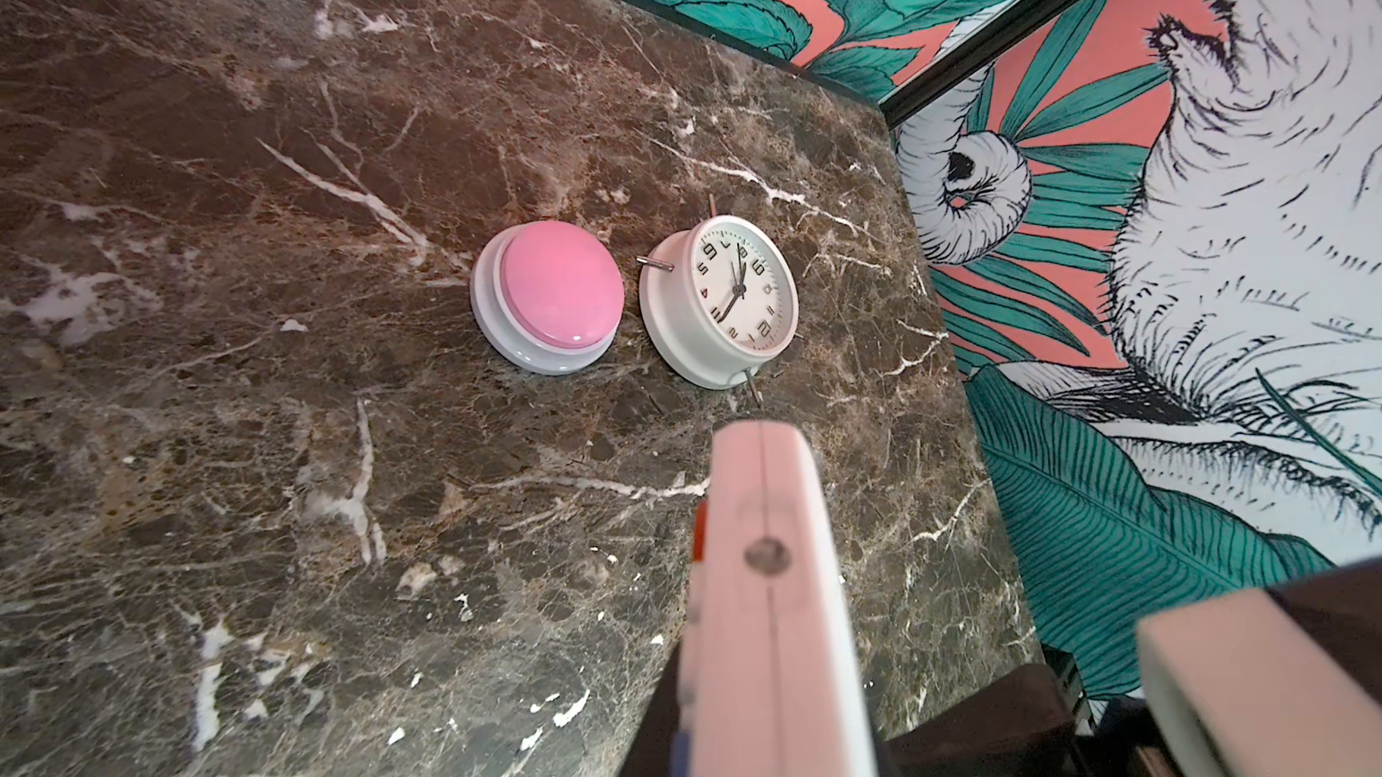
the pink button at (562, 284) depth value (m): 0.30
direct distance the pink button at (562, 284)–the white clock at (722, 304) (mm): 110
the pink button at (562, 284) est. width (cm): 7
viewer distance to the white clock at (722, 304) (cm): 37
